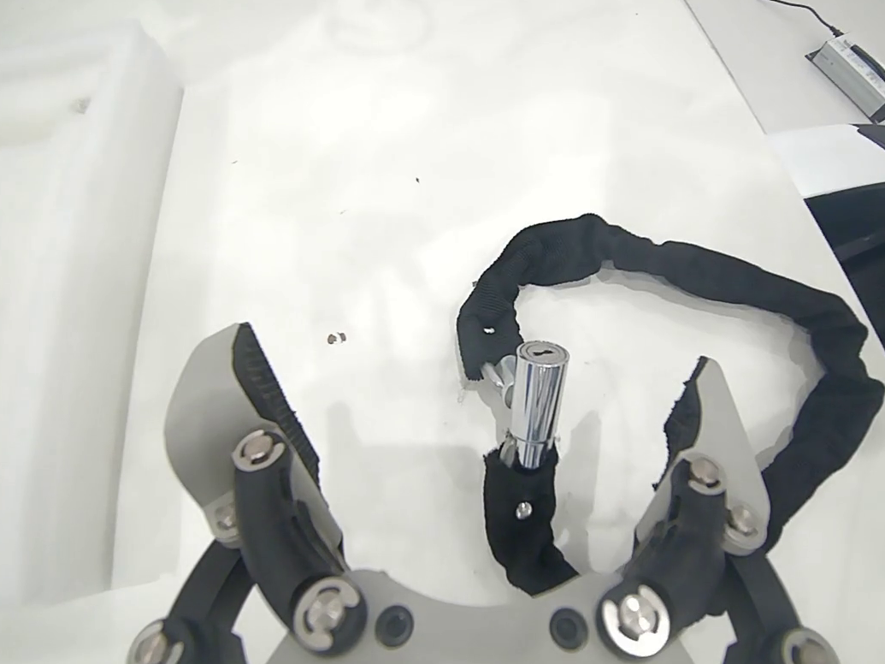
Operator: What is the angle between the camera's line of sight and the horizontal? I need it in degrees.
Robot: 70
